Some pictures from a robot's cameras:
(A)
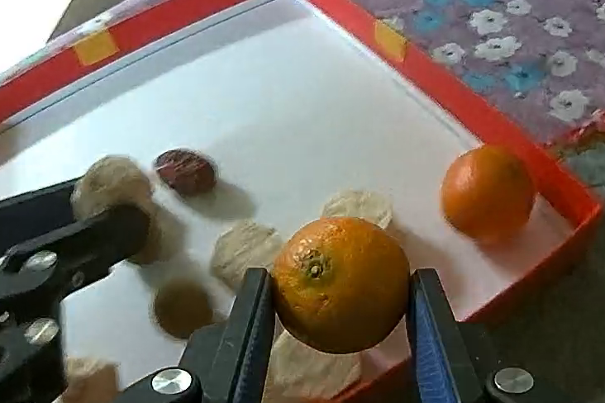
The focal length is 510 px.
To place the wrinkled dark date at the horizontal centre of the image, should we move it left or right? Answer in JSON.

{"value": "right"}

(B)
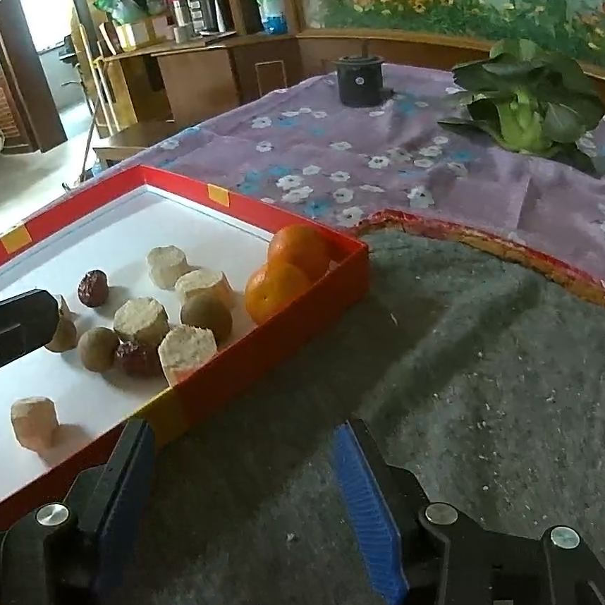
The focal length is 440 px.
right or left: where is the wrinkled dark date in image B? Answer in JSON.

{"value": "left"}

